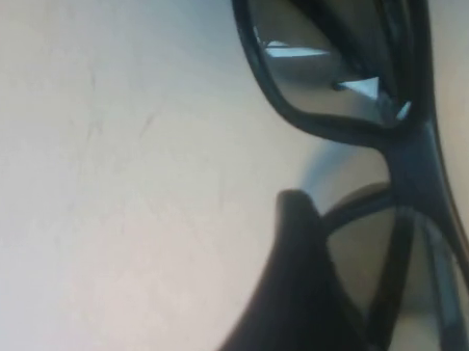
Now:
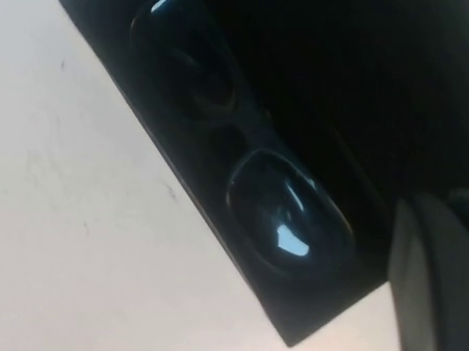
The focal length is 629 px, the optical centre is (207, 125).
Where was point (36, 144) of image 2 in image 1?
out of view
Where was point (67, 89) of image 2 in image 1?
out of view
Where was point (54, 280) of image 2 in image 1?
out of view
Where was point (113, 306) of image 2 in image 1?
out of view
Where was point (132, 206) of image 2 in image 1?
out of view
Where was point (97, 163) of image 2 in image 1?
out of view
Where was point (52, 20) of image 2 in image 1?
out of view
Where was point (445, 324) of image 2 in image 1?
on the gripper
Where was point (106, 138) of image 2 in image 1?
out of view
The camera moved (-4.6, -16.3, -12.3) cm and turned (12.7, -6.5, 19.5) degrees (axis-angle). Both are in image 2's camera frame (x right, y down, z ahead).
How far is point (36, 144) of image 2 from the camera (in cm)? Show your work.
Same point in image 1: out of view, so can't triangulate
Depth by eye ≈ 28.1 cm
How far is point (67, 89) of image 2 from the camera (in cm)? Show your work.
Same point in image 1: out of view, so can't triangulate
Depth by eye ≈ 28.1 cm
